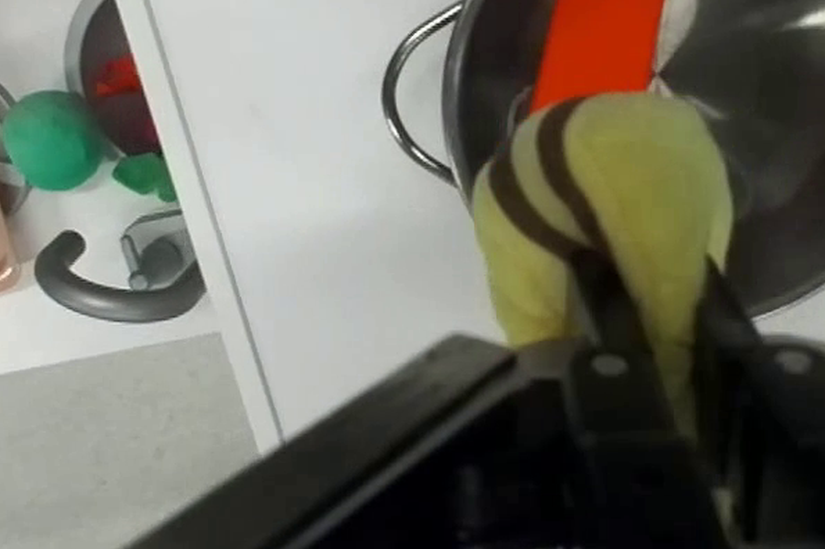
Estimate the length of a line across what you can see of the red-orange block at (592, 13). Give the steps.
Actual size: about 2.9 cm
Opposite edges: (553, 4), (658, 29)
Apparent size = sqrt((658 - 553)^2 + (29 - 4)^2) = 108 px
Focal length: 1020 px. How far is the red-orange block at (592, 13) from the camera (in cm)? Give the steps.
Depth = focal length * actual size / apparent size = 1020 * 2.9 / 108 = 27.4 cm
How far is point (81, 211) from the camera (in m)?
0.75
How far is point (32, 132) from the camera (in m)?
0.69
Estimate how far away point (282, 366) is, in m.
0.35
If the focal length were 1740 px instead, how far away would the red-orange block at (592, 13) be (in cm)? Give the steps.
Depth = focal length * actual size / apparent size = 1740 * 2.9 / 108 = 46.7 cm
